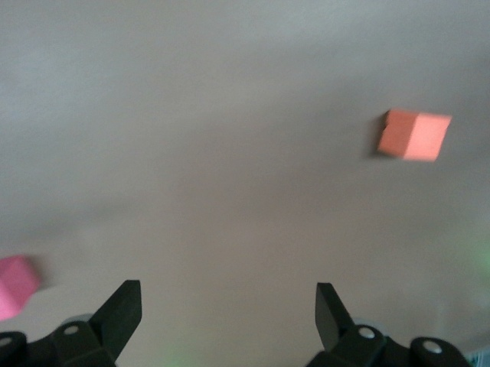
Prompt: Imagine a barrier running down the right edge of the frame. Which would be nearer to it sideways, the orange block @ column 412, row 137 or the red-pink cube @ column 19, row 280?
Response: The orange block.

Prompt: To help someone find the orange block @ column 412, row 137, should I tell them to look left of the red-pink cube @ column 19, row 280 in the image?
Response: No.

